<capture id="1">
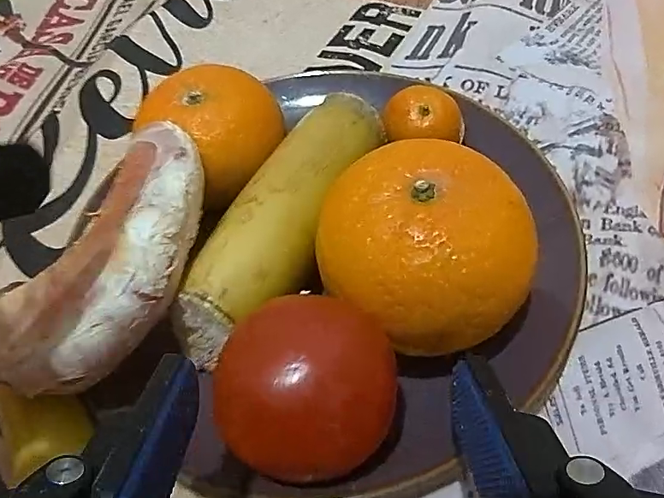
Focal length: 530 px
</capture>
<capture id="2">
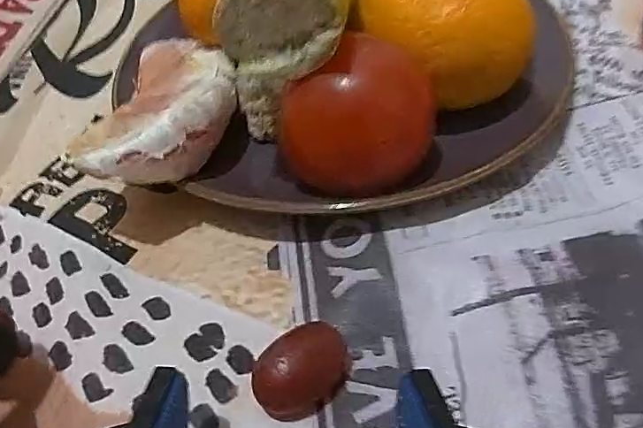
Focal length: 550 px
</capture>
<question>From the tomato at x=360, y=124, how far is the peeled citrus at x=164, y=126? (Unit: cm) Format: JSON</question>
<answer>{"value_cm": 6.0}</answer>
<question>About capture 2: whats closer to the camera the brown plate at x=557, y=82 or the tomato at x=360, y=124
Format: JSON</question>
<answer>{"value": "tomato"}</answer>
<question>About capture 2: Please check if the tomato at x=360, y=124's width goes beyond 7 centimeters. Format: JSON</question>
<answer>{"value": false}</answer>
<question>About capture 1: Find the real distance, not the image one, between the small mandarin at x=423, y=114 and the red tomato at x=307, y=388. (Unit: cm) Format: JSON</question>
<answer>{"value_cm": 12.6}</answer>
